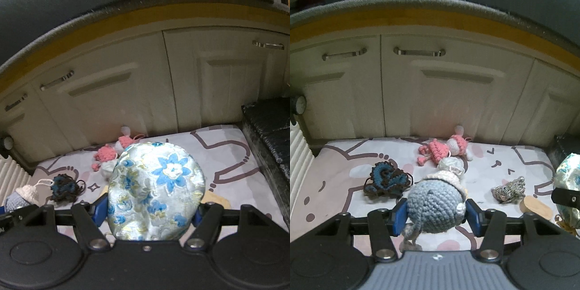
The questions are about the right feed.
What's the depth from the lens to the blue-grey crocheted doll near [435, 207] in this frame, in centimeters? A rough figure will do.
That's 12 cm.

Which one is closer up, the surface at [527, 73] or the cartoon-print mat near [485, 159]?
I'd say the surface at [527, 73].

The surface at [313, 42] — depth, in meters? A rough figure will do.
Around 0.26 m.

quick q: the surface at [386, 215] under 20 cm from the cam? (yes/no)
yes

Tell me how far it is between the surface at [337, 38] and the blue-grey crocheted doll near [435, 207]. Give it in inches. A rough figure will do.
I'd say 14 in.

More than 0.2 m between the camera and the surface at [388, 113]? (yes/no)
yes

